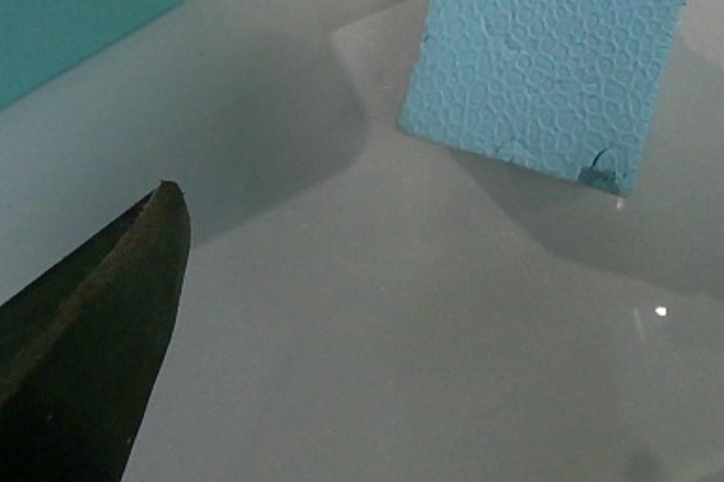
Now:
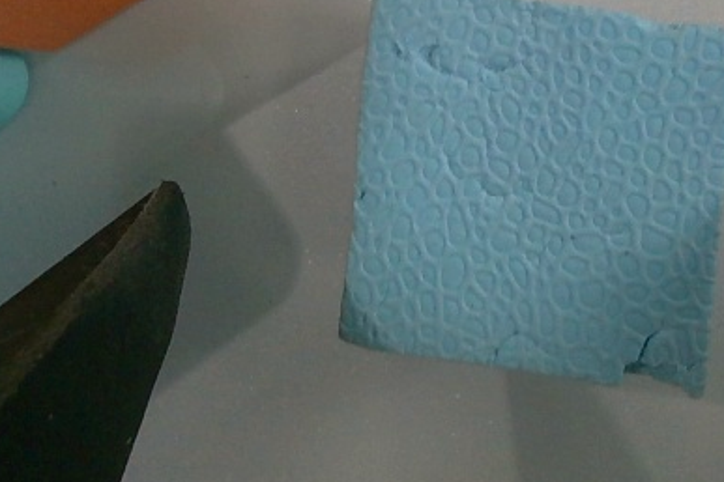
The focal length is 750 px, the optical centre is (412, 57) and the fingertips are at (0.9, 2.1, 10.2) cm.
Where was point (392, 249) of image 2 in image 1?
[439, 75]
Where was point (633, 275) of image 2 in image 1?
[595, 111]
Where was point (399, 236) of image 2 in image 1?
[445, 67]
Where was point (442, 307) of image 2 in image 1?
[466, 115]
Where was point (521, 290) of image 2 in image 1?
[519, 111]
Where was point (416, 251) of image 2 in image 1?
[455, 78]
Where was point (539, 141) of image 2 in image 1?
[547, 17]
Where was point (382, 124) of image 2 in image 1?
out of view
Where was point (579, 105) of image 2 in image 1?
out of view
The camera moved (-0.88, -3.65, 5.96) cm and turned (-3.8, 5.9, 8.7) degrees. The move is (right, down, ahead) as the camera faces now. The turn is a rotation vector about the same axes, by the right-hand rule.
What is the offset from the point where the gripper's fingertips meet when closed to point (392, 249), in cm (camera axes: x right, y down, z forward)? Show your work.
Same point in image 1: (439, 75)
Lens distortion: small
With the camera's turn undone = (439, 75) rotated by (3.8, -5.9, -8.7) degrees = (361, 27)
Shift in y = 27 − 249 = -222 px
Pixels from centre = 27 − 57 = -30 px
Depth = (focal length × move down − pixels from centre × move ahead) / shift = (750 × (-3.65) − (-30) × 5.96) / (-222) = (-2737.5 − (-178.8)) / (-222) = -2558.7 / (-222) = 11.5 cm
Right of the camera = (x − centre x) × depth / focal length = (392 − 412) × 11.5 / 750 = -0.3 cm
Down from the camera = (y − centre y) × depth / focal length = (249 − 57) × 11.5 / 750 = 2.9 cm
From the fingertips = (right, down, depth) − fingertips = (-0.3, 2.9, 11.5) − (0.9, 2.1, 10.2) = (-1.2, 0.8, 1.3) cm
Between the fingers? maybe
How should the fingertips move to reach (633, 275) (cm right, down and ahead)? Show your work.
Same point in image 1: (595, 111)
Lens distortion: small
With the camera's turn undone = (595, 111) rotated by (3.8, -5.9, -8.7) degrees = (517, 39)
Shift in y = 39 − 275 = -236 px
Pixels from centre = 39 − 57 = -18 px
Depth = (focal length × move down − pixels from centre × move ahead) / shift = (750 × (-3.65) − (-18) × 5.96) / (-236) = (-2737.5 − (-107.28)) / (-236) = -2630.22 / (-236) = 11.1 cm
Right of the camera = (x − centre x) × depth / focal length = (633 − 412) × 11.1 / 750 = 3.3 cm
Down from the camera = (y − centre y) × depth / focal length = (275 − 57) × 11.1 / 750 = 3.2 cm
From the fingertips = (right, down, depth) − fingertips = (3.3, 3.2, 11.1) − (0.9, 2.1, 10.2) = (2.4, 1.1, 0.9) cm
Between the fingers? maybe
